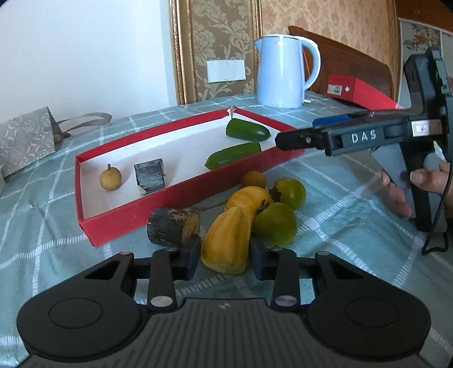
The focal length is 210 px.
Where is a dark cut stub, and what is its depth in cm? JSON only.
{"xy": [170, 226], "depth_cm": 15.7}
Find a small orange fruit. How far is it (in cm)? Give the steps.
Location: (254, 179)
Edge pixels: (242, 178), (266, 180)
Apparent size = √((266 − 242)² + (180 − 178)²) = 24 px
True size ≈ 2.7 cm
Depth = focal length × true size ÷ apparent size = 210 × 2.7 ÷ 24 = 23.6 cm
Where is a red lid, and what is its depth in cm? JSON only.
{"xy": [359, 93], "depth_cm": 61.6}
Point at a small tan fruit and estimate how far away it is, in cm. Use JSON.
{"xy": [110, 178], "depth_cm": 23.8}
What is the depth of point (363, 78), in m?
1.232
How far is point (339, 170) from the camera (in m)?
0.275
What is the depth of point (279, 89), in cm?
56.8
